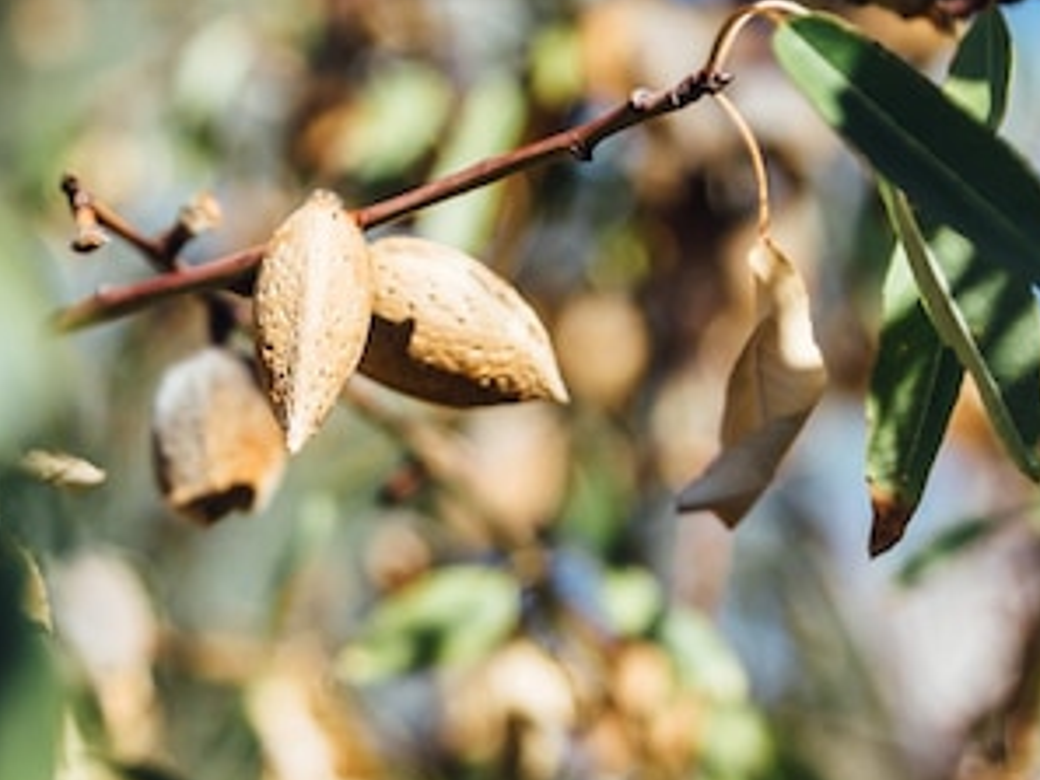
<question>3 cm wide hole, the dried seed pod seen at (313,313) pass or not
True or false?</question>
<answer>true</answer>
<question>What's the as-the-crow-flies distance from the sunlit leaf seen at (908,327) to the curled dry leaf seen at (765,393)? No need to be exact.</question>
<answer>3 cm</answer>
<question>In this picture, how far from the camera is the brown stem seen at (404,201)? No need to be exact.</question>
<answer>39 cm</answer>
